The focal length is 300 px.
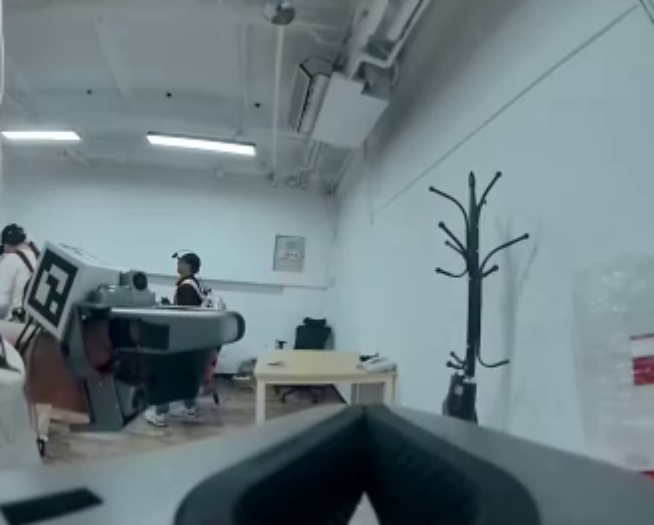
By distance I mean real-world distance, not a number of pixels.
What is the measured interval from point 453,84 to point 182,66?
2.752 metres

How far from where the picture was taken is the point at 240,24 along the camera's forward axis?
222.9 centimetres

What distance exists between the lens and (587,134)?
0.761 m

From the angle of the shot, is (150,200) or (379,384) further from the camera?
(150,200)

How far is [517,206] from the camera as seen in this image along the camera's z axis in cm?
110.6

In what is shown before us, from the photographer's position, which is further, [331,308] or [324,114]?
[331,308]

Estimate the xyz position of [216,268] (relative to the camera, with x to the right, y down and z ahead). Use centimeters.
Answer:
(-163.7, 9.1, 437.0)

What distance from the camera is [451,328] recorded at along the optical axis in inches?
60.83

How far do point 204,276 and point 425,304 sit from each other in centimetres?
347.0

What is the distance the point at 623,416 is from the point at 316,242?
440.8cm

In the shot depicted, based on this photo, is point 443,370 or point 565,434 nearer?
point 565,434

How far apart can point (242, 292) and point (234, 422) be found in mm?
2031

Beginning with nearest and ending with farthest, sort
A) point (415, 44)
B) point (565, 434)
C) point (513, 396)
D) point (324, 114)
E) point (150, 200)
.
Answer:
point (565, 434), point (513, 396), point (415, 44), point (324, 114), point (150, 200)

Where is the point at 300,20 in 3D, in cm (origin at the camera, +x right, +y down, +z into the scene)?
(-26.7, -198.5, 208.7)

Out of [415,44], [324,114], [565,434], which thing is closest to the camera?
[565,434]

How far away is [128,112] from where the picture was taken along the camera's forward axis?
336.3 centimetres

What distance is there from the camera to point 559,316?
858 mm

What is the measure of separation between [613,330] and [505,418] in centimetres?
77.6

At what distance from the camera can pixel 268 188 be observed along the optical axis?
459.4 centimetres

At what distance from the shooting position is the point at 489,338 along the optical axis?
1.207 meters

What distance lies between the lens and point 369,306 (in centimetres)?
287.1

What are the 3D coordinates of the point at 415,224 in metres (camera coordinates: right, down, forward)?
(0.634, -0.273, 2.077)

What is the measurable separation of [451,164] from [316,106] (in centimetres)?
150.6
